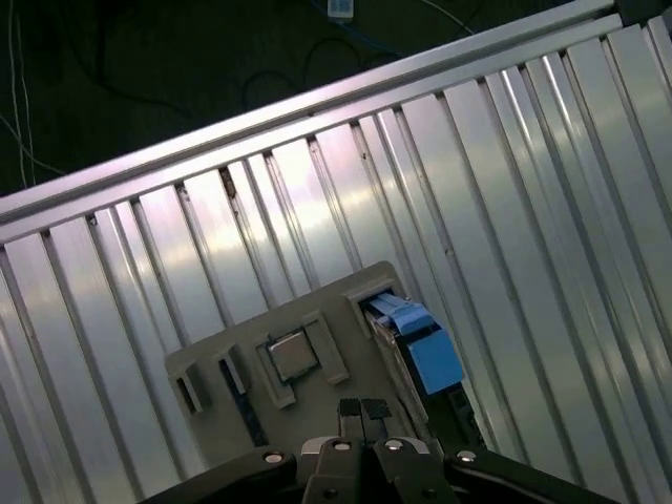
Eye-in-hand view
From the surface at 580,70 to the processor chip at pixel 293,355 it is 14 inches.
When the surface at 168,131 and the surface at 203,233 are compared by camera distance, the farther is the surface at 168,131.
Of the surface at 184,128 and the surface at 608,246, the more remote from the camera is the surface at 184,128.
